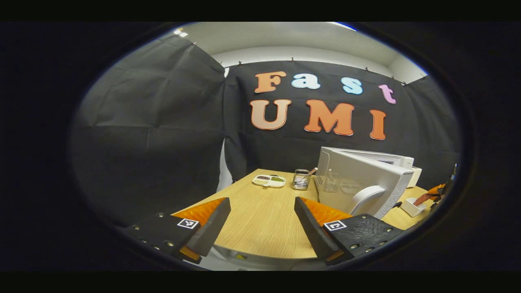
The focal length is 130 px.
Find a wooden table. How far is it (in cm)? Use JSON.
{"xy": [260, 215], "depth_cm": 35.6}
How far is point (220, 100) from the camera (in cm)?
115.5
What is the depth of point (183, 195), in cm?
77.8
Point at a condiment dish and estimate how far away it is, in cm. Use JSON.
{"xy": [269, 180], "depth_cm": 68.0}
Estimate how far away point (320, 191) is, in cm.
48.9
